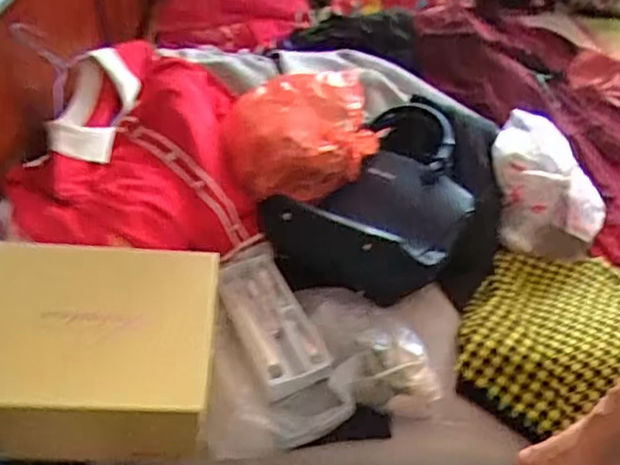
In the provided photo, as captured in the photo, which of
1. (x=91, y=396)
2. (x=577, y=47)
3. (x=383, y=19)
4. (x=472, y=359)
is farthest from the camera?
(x=577, y=47)

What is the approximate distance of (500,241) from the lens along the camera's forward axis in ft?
3.423

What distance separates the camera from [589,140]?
1.237 meters

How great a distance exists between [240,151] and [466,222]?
39.1cm

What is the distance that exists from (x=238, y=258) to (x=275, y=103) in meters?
0.266

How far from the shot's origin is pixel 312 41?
1.335 m

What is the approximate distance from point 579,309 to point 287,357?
1.418ft

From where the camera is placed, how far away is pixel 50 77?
94.2cm

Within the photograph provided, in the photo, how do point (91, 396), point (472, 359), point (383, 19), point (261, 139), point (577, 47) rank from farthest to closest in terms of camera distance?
point (577, 47) > point (383, 19) > point (261, 139) > point (472, 359) > point (91, 396)

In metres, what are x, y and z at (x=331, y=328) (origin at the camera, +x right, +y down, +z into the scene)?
(0.030, 0.136, 0.885)

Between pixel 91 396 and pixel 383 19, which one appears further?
pixel 383 19

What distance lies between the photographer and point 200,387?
75.3cm

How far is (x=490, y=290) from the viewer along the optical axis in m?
0.959

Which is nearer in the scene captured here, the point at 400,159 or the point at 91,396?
the point at 91,396

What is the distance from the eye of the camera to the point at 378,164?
1047 millimetres

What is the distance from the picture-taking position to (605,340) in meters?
0.850

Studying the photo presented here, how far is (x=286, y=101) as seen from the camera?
3.390 ft

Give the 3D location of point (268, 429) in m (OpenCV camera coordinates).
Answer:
(-0.052, 0.247, 0.784)

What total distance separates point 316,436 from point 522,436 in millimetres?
268

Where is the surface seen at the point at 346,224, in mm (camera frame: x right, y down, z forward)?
(54, -12, 927)

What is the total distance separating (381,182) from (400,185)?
0.106ft

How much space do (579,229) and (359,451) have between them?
537 mm

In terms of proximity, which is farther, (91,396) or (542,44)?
(542,44)
